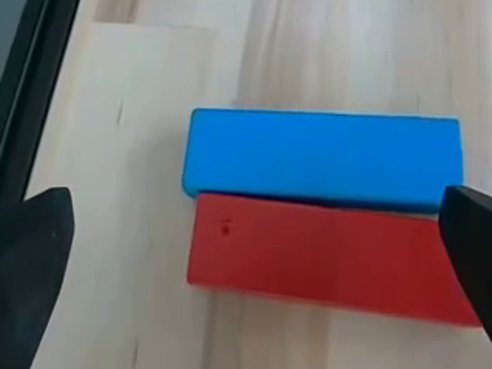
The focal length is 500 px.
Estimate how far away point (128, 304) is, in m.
0.14
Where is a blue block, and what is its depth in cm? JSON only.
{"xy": [372, 161], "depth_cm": 13.5}
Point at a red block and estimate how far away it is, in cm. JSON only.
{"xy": [355, 260], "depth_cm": 12.8}
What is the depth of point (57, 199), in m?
0.10
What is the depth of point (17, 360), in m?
0.08
